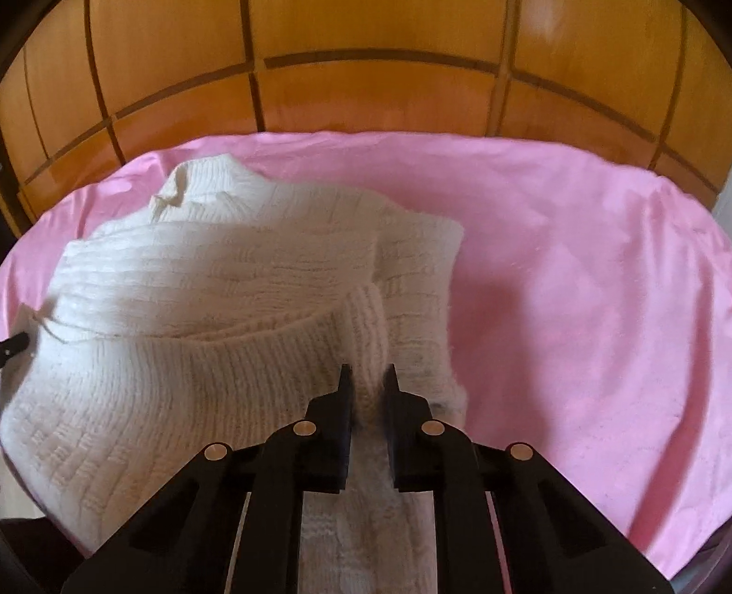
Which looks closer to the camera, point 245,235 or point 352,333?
point 352,333

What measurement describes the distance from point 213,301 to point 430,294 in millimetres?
132

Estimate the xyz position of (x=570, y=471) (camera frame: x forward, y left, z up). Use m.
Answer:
(0.129, -0.136, -0.116)

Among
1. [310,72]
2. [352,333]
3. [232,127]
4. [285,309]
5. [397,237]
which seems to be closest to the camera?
[352,333]

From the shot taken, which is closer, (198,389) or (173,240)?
(198,389)

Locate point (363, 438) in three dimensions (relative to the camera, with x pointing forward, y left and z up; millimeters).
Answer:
(111, 1, -59)

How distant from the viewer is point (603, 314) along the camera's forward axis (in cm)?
19.0

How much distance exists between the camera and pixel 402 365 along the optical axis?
132 millimetres

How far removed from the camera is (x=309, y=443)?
0.072 metres

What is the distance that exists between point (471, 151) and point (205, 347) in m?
0.367

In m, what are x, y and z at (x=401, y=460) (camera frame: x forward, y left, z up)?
(0.069, -0.010, -0.044)

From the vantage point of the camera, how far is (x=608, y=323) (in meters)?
0.185

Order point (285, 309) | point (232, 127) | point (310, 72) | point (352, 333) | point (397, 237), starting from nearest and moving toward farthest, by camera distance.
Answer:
1. point (352, 333)
2. point (285, 309)
3. point (397, 237)
4. point (310, 72)
5. point (232, 127)

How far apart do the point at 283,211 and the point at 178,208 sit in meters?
0.123

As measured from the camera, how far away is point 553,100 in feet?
1.013

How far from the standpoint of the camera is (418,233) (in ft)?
0.624

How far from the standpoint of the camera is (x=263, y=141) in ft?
1.286

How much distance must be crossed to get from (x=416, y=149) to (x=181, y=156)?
385 millimetres

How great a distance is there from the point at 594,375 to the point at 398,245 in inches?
7.06

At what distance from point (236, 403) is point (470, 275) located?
0.187 meters

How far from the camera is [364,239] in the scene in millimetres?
189

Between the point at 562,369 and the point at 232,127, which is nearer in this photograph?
the point at 562,369

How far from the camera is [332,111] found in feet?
1.274
